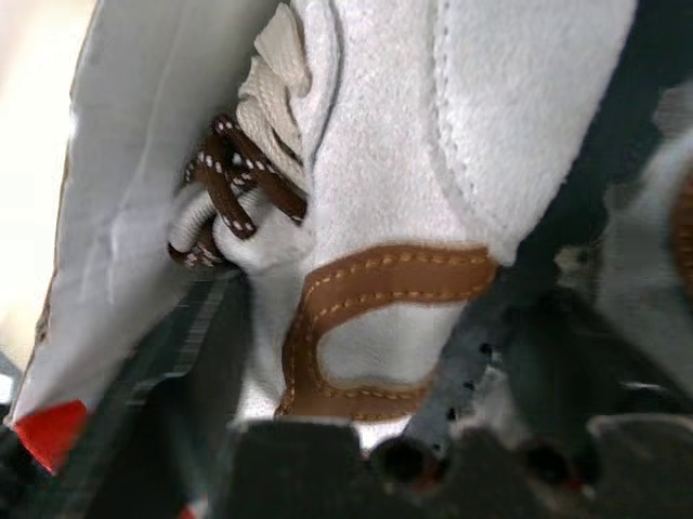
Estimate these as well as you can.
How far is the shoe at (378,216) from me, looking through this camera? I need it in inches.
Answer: Around 3.1 in.
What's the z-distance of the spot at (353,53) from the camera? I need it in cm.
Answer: Around 7.2 cm.
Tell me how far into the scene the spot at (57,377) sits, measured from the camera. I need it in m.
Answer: Around 0.080 m.
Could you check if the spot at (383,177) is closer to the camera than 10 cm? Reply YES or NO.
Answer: YES.
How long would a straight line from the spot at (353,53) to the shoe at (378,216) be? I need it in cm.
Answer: Around 2.8 cm.
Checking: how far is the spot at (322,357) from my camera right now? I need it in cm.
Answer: Around 8.9 cm.
